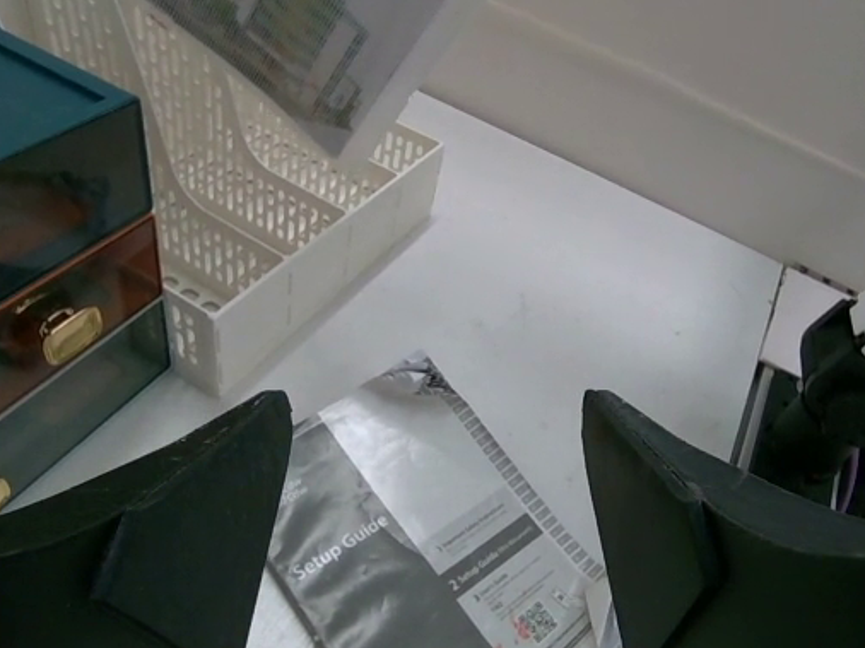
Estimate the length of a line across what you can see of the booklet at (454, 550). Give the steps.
Real size ≈ 18.1 cm
Endpoints: (316, 640), (537, 497)
Size in pixels = sqrt((537 - 316)^2 + (640 - 497)^2) = 263 px
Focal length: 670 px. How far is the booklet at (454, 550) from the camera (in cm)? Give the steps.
Distance from the camera = focal length * real size / size in pixels = 670 * 18.1 / 263 = 46.1 cm
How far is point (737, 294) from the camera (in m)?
0.754
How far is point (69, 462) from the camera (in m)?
0.454
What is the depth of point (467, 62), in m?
0.879
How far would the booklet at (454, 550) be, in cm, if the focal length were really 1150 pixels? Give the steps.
Distance from the camera = focal length * real size / size in pixels = 1150 * 18.1 / 263 = 79.1 cm
